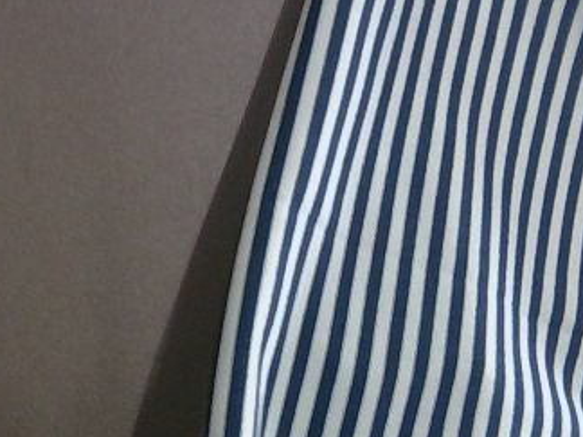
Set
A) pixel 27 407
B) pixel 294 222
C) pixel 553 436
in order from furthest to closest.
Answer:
pixel 553 436
pixel 294 222
pixel 27 407

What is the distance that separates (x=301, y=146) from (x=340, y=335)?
42 millimetres

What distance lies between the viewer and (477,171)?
0.695 ft

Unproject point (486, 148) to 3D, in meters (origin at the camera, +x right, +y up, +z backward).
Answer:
(0.047, 0.017, -0.215)

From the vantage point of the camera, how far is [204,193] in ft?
0.578

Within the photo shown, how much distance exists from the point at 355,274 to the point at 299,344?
21 mm

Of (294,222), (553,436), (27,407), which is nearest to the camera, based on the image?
(27,407)

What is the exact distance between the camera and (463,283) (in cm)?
19.9

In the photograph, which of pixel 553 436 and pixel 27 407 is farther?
pixel 553 436

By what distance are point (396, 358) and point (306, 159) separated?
4.8 centimetres

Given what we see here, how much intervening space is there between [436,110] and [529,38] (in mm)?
36

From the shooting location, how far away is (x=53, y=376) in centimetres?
15.6

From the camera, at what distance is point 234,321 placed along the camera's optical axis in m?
0.171

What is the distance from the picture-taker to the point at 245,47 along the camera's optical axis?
186 mm

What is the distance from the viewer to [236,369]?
0.166m

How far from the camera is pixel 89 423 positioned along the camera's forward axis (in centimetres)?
15.7

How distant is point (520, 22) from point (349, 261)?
0.082 meters

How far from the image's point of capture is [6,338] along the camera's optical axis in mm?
153

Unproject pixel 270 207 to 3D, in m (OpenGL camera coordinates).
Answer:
(-0.005, 0.002, -0.181)

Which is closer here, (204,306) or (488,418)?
(204,306)

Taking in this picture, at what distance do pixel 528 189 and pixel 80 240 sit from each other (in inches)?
4.54

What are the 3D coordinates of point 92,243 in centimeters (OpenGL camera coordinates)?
(-3.9, -0.5, -16.4)

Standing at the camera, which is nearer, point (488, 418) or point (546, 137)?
point (488, 418)
